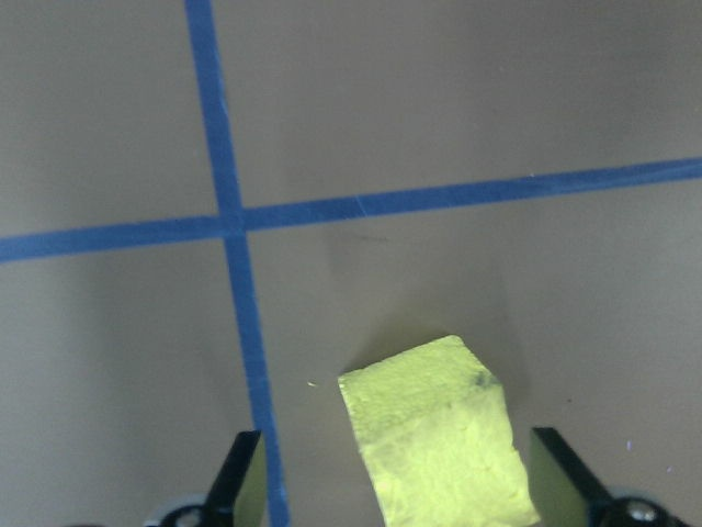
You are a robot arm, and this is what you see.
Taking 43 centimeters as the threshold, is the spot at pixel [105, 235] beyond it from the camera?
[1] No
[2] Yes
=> 1
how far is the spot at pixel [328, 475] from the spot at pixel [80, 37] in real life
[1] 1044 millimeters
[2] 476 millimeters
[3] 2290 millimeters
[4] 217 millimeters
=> 4
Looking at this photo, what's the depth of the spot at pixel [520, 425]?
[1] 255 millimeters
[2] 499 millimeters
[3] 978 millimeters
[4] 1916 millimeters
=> 1
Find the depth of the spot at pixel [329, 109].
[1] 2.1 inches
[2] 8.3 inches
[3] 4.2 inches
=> 2
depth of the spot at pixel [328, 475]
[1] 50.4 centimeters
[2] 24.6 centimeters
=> 2
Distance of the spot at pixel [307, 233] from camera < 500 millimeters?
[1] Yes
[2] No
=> 1
